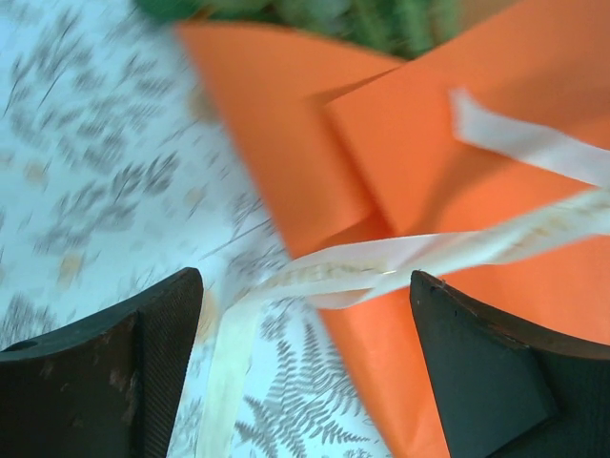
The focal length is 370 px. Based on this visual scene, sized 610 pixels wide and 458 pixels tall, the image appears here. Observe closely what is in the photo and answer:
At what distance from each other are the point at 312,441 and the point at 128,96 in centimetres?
26.9

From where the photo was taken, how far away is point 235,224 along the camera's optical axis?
0.256m

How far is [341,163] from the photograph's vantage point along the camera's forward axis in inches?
8.01

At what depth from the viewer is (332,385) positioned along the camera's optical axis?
0.876ft

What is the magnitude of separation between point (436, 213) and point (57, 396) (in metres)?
0.200

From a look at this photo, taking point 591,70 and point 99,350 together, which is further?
point 591,70

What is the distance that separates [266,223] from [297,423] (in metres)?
0.143

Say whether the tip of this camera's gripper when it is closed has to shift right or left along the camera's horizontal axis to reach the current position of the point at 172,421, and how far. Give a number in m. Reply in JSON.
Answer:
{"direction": "left", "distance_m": 0.042}

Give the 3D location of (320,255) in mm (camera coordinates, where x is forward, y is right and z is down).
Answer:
(205, 11, 14)

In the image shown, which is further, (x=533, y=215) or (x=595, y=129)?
(x=595, y=129)

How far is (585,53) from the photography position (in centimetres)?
23.8

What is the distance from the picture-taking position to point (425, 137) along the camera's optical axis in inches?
8.45

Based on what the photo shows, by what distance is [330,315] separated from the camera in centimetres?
21.9

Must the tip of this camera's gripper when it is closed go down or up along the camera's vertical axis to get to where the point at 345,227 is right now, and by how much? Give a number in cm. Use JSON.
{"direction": "up", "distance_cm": 2.0}

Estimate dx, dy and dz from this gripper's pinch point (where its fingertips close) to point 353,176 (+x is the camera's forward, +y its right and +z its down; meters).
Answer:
(0.055, 0.027, -0.048)

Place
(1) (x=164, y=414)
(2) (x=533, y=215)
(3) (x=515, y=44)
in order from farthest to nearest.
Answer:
(3) (x=515, y=44)
(2) (x=533, y=215)
(1) (x=164, y=414)

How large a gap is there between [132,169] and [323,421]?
21.9 centimetres

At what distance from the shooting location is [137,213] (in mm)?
247

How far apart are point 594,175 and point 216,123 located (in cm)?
25.4

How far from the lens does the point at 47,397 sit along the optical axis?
62mm

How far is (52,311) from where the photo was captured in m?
0.240

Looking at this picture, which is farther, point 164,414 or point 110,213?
point 110,213

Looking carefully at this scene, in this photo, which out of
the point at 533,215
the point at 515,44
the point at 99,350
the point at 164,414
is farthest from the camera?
the point at 515,44

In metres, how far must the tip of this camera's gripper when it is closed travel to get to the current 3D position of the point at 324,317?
0.080

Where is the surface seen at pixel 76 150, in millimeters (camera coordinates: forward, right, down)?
(241, -146, -52)

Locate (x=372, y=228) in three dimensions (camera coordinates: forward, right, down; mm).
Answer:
(210, 40, -1)

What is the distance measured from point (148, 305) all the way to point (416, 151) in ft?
0.551
